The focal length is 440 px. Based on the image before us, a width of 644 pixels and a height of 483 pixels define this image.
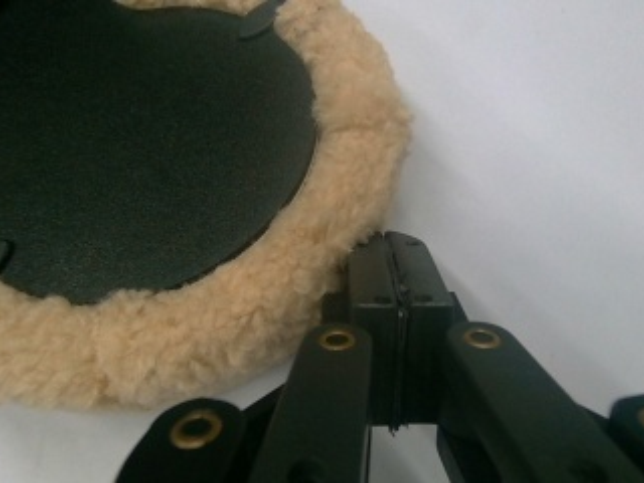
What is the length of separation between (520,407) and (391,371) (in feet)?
0.08

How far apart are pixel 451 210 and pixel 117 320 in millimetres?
90

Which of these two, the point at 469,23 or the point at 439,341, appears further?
the point at 469,23

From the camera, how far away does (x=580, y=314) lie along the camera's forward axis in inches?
4.29

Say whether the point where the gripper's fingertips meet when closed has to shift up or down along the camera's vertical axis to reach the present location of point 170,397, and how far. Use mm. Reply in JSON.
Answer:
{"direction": "down", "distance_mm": 25}

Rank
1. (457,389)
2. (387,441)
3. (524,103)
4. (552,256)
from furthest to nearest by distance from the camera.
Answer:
(524,103)
(552,256)
(387,441)
(457,389)

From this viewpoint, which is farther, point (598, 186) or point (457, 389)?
point (598, 186)

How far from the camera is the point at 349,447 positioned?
49 mm

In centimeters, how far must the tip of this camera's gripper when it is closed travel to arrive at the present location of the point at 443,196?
3.3

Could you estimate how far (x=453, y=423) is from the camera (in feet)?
0.23

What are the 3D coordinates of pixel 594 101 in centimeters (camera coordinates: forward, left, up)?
(13.8, -8.9, 4.6)

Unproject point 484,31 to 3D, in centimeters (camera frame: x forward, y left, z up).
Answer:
(15.5, -5.9, 7.6)

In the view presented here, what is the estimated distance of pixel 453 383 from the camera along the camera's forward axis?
6.5 centimetres

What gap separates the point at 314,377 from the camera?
0.06 m

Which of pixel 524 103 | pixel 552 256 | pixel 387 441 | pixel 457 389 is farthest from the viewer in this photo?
pixel 524 103

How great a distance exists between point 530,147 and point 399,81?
4.8 cm

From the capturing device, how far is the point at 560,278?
114mm

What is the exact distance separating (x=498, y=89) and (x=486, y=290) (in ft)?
0.24

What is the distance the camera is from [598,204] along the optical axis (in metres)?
0.12

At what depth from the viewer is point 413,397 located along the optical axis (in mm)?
75

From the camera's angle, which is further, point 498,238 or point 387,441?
point 498,238

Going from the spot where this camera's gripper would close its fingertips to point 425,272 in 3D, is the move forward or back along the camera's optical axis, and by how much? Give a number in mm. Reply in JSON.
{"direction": "back", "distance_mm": 30}

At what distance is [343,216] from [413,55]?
3.47 inches

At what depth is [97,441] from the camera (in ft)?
0.29

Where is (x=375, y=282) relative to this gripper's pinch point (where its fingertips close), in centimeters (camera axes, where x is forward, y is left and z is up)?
(-3.3, 0.5, -0.1)

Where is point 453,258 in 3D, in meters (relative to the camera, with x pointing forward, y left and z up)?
(0.119, -0.036, -0.005)

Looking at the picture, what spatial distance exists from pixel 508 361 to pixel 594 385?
0.06 m
